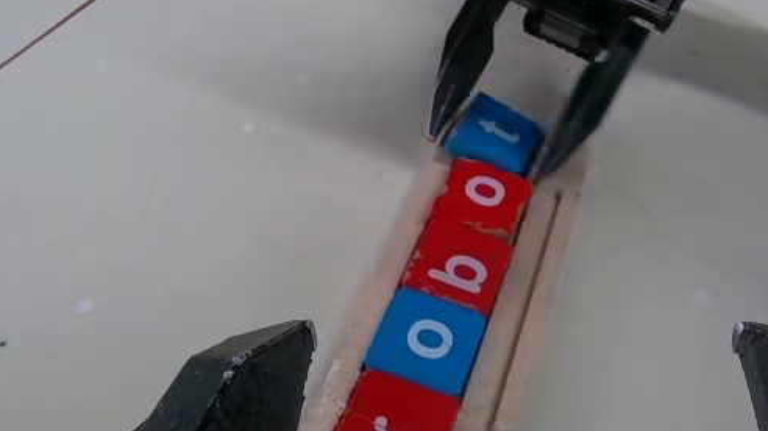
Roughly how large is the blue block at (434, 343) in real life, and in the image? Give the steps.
True size ≈ 3.2 cm
Edge pixels: (380, 325), (475, 357)
Size in the image = √((475 − 380)² + (357 − 325)²) = 100 px
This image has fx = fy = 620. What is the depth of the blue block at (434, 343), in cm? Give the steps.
Distance = focal length × true size / size in the image = 620 × 3.2 / 100 = 19.8 cm
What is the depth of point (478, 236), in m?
0.223
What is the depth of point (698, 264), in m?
0.239
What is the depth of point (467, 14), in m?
0.249
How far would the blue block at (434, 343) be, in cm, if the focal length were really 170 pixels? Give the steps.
Distance = focal length × true size / size in the image = 170 × 3.2 / 100 = 5.4 cm
